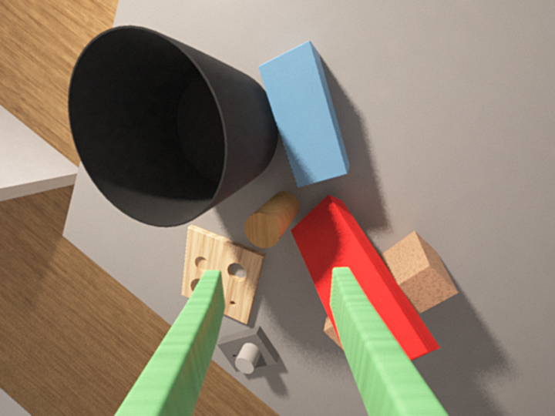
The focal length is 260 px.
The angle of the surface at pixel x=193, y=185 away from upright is 3°.
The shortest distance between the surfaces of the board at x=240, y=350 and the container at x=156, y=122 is 21.0 cm.
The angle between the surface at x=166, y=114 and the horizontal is 87°.
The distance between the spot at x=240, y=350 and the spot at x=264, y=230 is 23.0 cm.
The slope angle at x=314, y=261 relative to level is 44°.
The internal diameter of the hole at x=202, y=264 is 2.4 cm.
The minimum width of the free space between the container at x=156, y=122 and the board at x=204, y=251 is 7.2 cm.
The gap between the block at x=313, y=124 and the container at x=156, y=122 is 0.8 cm.
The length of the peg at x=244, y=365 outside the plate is 2.5 cm.
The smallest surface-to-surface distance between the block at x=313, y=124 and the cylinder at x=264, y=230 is 2.4 cm.
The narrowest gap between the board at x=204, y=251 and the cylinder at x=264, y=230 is 5.6 cm.
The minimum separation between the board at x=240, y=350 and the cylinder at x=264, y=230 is 17.6 cm.
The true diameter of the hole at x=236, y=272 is 2.9 cm.
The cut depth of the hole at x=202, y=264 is 0.4 cm.
